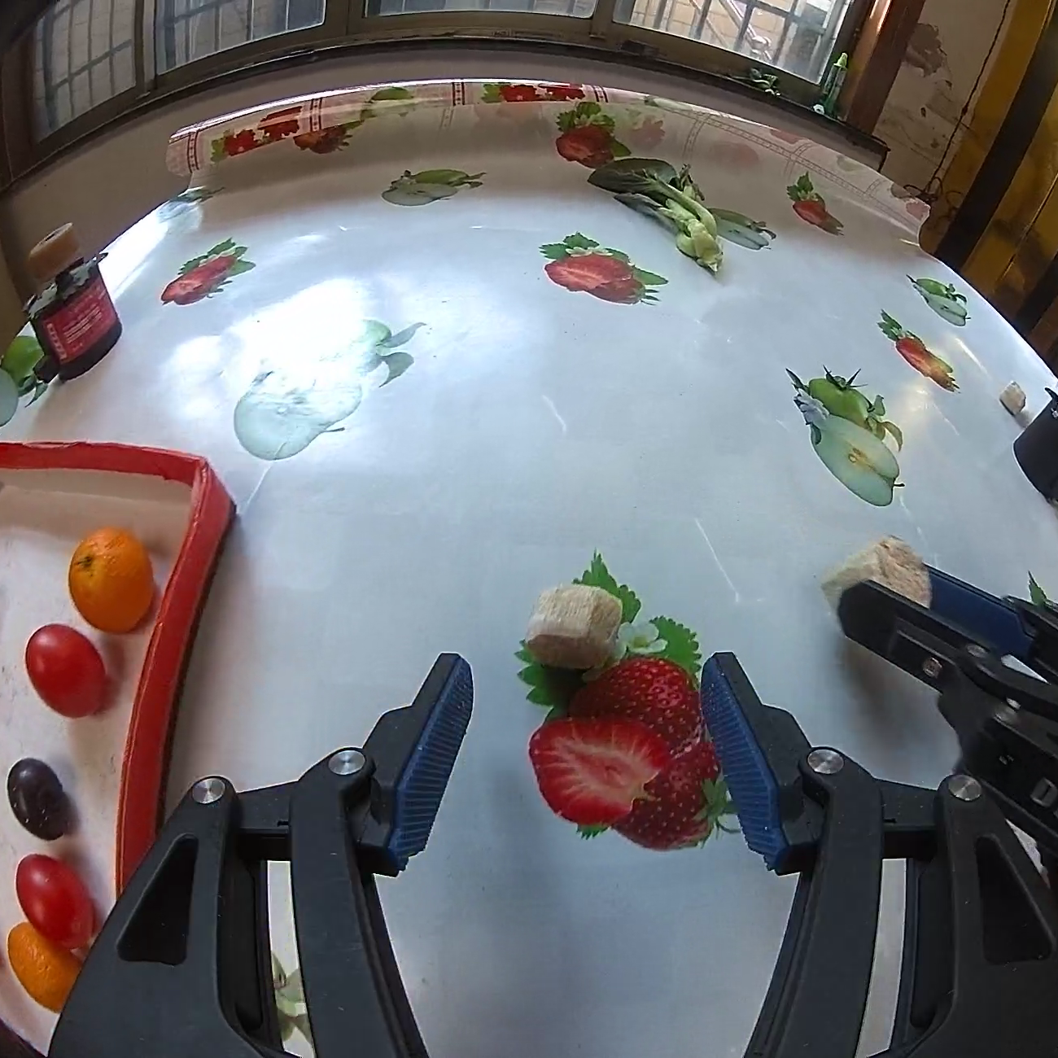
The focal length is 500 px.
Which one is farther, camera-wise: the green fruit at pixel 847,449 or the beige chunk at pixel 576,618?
green fruit
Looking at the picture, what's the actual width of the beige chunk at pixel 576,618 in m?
0.024
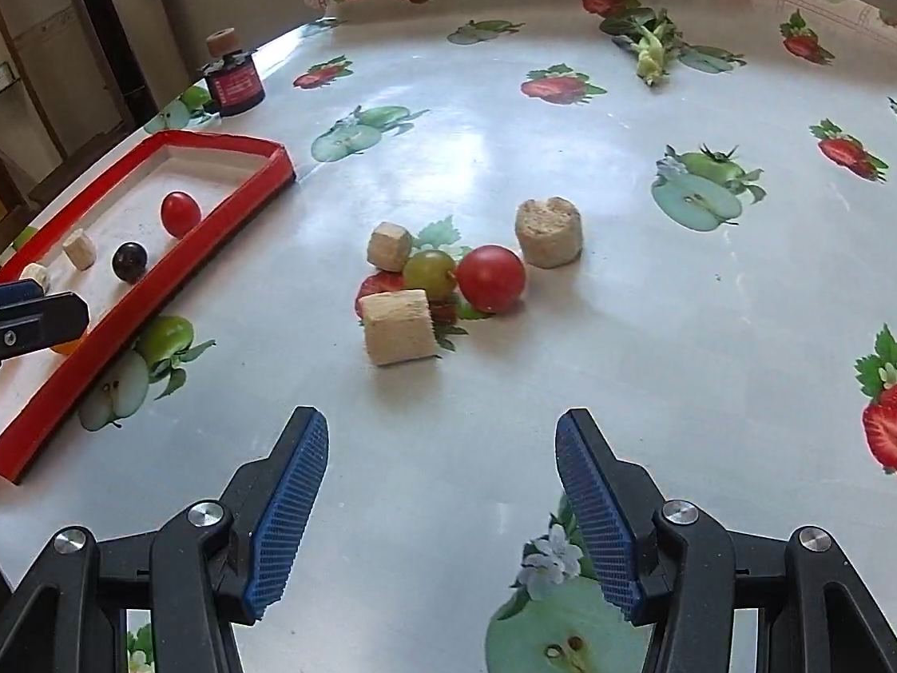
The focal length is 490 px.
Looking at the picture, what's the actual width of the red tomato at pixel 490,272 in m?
0.032
